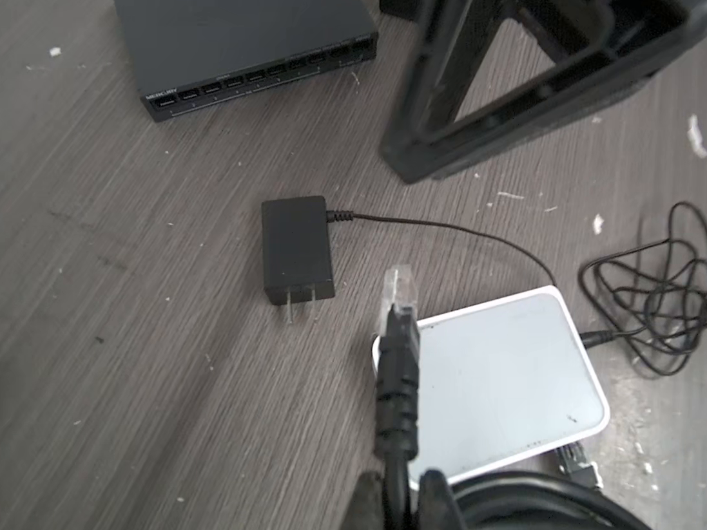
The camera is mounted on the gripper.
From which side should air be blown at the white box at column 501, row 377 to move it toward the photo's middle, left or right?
Right.
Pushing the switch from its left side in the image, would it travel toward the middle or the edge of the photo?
The middle.
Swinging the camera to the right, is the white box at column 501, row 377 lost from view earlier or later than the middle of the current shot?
Later.
